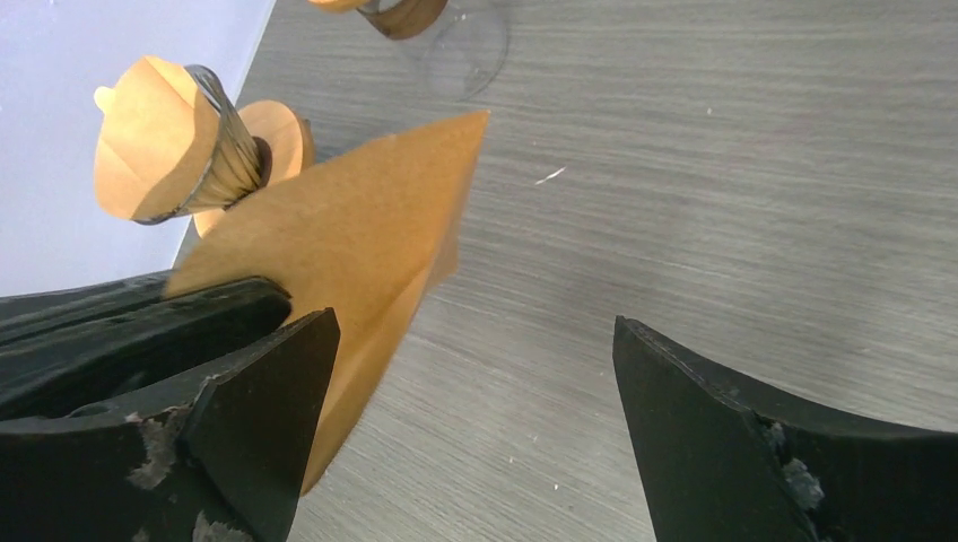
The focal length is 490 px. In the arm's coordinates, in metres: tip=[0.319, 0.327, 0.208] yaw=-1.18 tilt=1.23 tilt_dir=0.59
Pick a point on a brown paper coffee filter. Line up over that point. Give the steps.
Brown paper coffee filter: pixel (160, 119)
Where the gripper would land: (623, 375)
Gap right in the picture ≈ -0.241 m
Gap up in the picture ≈ 0.158 m
Picture right, in the arm's axes = (cos(yaw), sin(yaw)) = (cos(-1.18), sin(-1.18)) = (0.381, -0.925)
Picture up, in the arm's axes = (-sin(yaw), cos(yaw)) = (0.925, 0.381)
Move = gap right × picture right + gap up × picture up = -0.241 × (0.381, -0.925) + 0.158 × (0.925, 0.381) = (0.054, 0.283) m
Target = tip + move = (0.319, 0.327) + (0.054, 0.283) = (0.373, 0.610) m
Distance to move = √(0.054² + 0.283²) = 0.288 m
Lined up already (within 0.02 m)? 0.288 ≥ 0.02, so no
